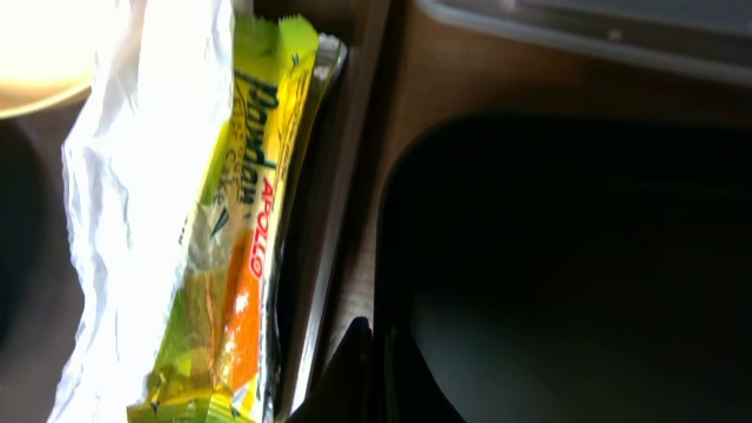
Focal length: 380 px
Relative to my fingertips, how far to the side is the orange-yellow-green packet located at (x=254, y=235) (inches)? left 1.4 in
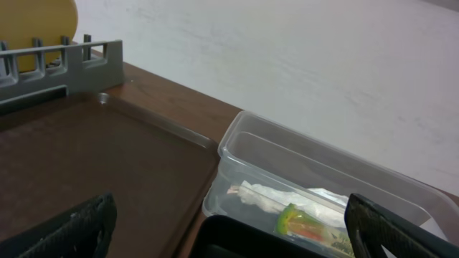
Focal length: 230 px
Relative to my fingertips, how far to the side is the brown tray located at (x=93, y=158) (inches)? left 7.4 in
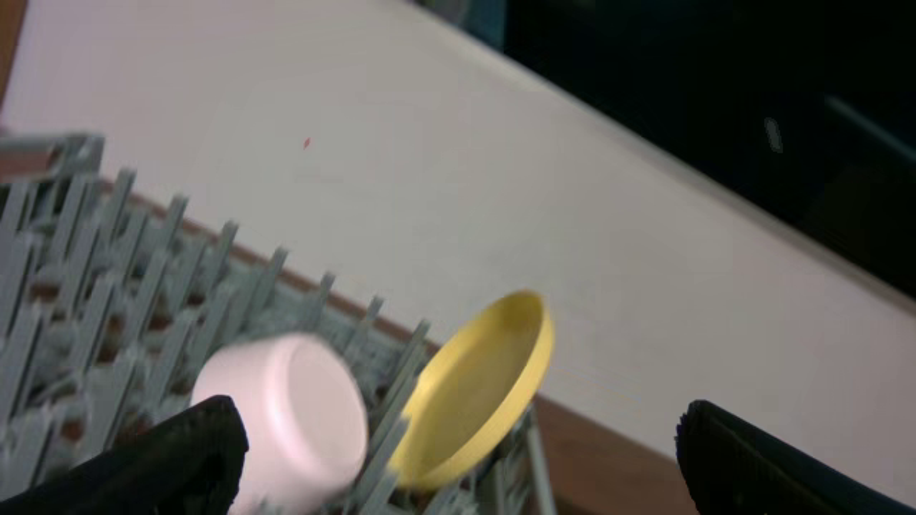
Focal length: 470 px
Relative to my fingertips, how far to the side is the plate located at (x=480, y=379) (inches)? right 0.6 in
